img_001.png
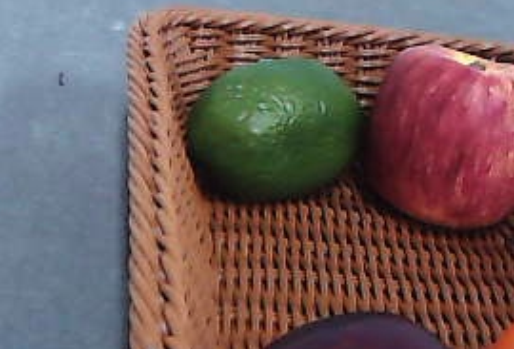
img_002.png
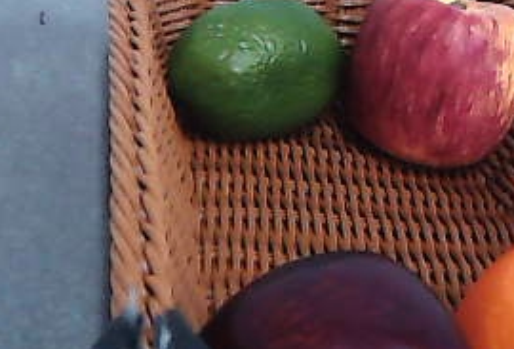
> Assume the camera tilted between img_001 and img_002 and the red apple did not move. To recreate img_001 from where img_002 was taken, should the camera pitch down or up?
Up
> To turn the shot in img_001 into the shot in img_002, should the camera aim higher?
No
